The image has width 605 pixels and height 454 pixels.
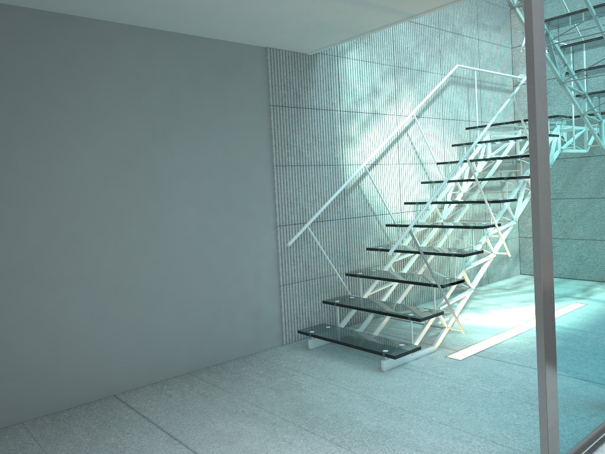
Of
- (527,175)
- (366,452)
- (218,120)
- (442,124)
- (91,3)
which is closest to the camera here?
(366,452)

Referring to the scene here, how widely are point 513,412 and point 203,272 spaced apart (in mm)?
1826

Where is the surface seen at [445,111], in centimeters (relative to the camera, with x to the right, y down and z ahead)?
(130, -89, 478)

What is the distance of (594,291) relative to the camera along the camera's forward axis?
2.06 metres

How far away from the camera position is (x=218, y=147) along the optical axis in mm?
3242

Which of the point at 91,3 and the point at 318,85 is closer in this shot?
the point at 91,3

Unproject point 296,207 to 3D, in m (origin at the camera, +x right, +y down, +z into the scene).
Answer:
(-0.04, -0.01, 3.63)

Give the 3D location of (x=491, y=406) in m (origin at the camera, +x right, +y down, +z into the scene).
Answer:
(0.87, 0.91, 2.42)

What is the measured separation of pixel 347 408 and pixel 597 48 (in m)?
1.90

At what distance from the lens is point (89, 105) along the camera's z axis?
2.74m

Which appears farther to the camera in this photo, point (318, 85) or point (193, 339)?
point (318, 85)

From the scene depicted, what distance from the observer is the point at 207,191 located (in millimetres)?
3190

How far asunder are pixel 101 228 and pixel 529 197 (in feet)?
10.2

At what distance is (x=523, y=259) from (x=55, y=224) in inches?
186

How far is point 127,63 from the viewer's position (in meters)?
2.87

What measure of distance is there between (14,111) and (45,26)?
460 millimetres

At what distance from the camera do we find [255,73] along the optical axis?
3427 mm

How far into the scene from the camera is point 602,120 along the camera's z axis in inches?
83.3

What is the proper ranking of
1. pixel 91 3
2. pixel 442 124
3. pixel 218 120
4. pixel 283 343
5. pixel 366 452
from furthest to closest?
pixel 442 124
pixel 283 343
pixel 218 120
pixel 91 3
pixel 366 452

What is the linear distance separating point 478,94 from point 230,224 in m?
3.13

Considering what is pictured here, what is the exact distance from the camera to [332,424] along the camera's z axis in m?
2.33

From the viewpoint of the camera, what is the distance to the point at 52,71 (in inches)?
103

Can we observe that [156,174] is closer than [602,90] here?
No
